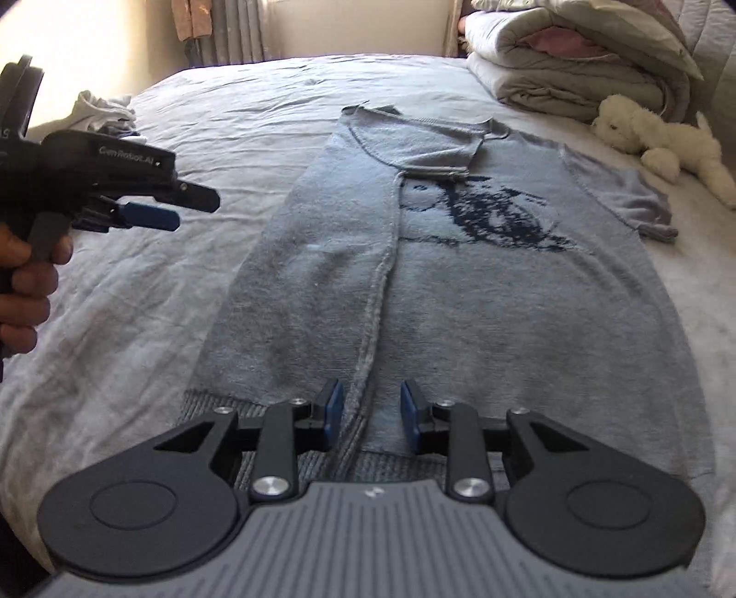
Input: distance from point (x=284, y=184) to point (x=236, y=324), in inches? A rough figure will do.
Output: 8 inches
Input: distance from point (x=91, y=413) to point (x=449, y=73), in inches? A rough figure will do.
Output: 44 inches
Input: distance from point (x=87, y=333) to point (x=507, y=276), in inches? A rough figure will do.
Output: 12 inches
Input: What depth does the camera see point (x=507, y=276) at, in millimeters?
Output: 218 millimeters
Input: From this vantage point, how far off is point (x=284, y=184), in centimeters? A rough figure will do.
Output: 33 centimeters
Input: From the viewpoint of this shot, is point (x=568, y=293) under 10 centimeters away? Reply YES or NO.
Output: NO
